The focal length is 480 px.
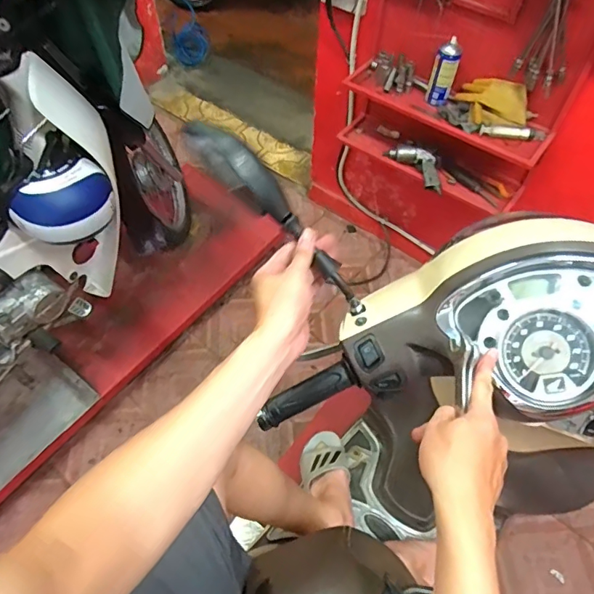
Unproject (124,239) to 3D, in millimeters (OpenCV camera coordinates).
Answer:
(-516, -173, 1435)

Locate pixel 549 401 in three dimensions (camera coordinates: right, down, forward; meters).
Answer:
(0.258, 0.107, 0.491)

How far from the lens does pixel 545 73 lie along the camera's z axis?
1217 millimetres

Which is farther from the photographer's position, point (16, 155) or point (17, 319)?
point (17, 319)

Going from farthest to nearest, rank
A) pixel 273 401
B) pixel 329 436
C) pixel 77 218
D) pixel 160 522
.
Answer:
pixel 77 218 → pixel 329 436 → pixel 273 401 → pixel 160 522

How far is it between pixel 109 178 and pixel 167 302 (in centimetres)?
52.0

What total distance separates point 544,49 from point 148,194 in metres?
1.277

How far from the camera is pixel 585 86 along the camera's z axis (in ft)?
4.034

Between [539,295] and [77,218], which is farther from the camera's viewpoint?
[77,218]

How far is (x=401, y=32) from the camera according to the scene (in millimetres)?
1407

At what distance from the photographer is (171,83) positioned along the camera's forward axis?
2327 mm

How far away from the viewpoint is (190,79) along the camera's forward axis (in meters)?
2.341

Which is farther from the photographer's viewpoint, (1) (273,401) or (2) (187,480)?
(1) (273,401)

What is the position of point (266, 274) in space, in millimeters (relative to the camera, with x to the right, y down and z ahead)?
(-31, -23, 493)

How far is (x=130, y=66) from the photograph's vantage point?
1.196 metres

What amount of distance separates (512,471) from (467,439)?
0.583 metres

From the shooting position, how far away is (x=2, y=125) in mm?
1088

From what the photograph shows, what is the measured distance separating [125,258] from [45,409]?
53.3cm

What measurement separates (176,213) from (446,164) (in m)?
0.995

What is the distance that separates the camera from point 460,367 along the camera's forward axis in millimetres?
459

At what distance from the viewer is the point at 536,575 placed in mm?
1340

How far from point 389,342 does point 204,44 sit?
2579 millimetres

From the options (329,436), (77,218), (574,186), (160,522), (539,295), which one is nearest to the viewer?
(160,522)
